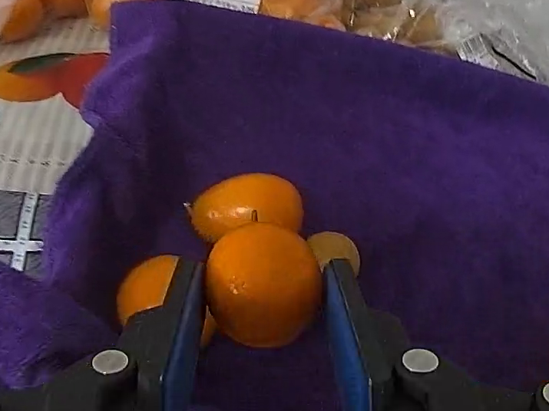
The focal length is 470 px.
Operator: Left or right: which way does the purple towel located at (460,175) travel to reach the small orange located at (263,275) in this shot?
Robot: left
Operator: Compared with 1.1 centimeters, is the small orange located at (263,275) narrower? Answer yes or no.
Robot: no
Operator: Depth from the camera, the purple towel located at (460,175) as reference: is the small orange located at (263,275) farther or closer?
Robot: closer
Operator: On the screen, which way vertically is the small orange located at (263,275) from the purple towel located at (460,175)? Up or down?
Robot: down
